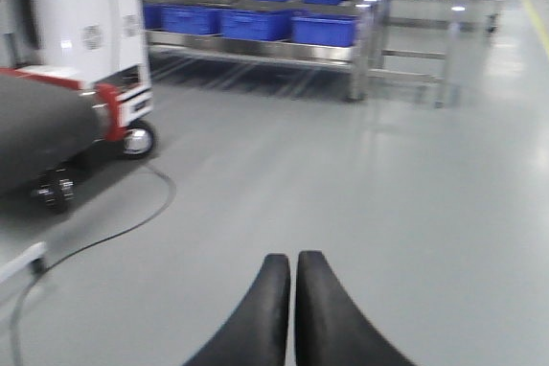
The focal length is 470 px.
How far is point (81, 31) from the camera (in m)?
1.73
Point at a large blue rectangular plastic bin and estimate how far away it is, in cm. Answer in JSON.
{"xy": [313, 29], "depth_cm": 282.3}
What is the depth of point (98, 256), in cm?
162.7
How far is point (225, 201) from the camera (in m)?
1.95
